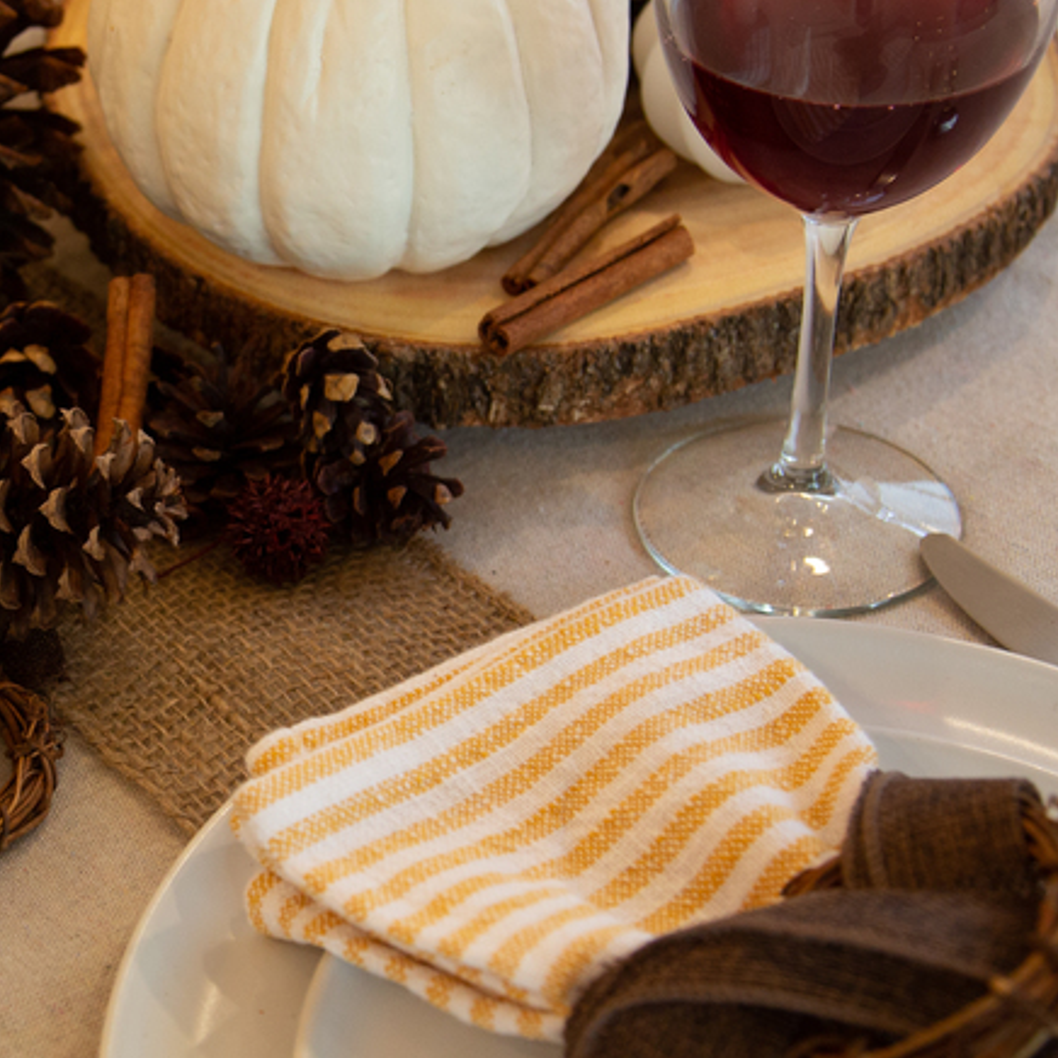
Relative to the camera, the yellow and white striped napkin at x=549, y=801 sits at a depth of 0.602 meters.
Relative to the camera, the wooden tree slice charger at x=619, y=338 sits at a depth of 0.769 meters.
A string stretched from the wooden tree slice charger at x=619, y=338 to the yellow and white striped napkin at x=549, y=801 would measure 0.209 meters.
